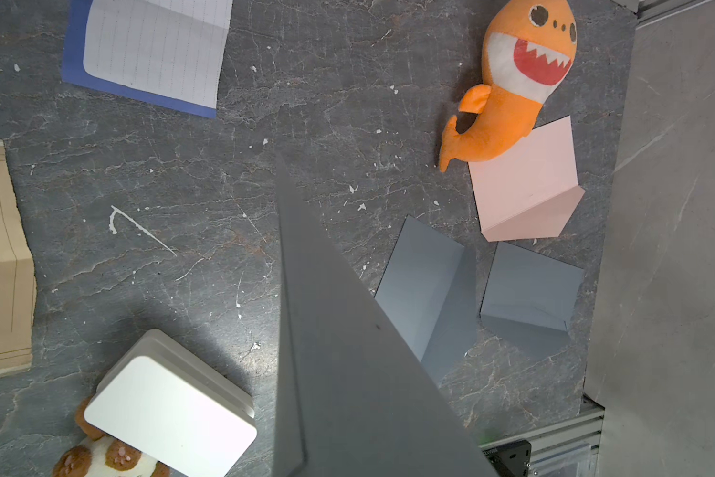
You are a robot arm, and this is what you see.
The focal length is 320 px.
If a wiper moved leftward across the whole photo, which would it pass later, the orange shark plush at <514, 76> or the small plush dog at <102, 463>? the small plush dog
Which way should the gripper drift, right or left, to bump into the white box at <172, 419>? left
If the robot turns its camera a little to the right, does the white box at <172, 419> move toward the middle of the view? no
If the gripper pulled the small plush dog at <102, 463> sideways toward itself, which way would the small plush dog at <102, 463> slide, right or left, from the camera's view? right
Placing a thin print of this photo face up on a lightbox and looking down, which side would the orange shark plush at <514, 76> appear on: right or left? right
